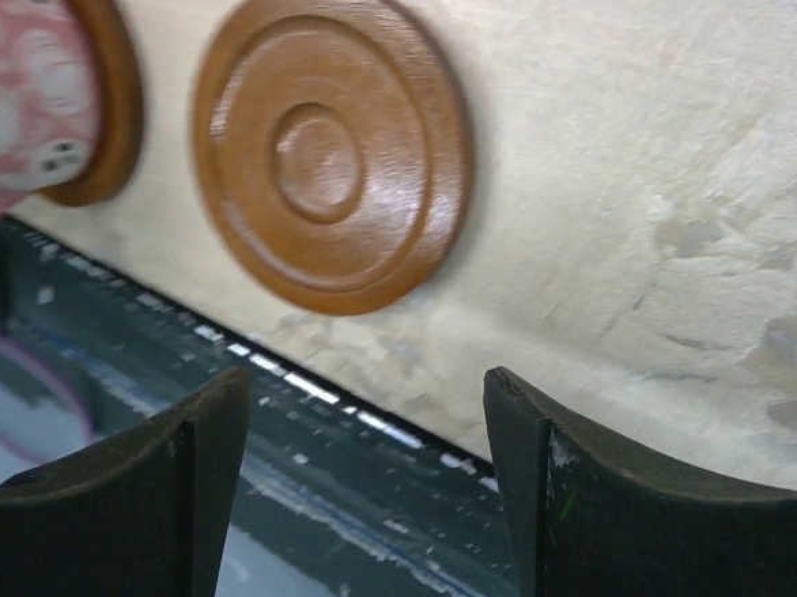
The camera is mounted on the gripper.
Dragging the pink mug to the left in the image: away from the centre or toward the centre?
Away from the centre.

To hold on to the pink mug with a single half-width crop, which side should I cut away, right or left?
Right.

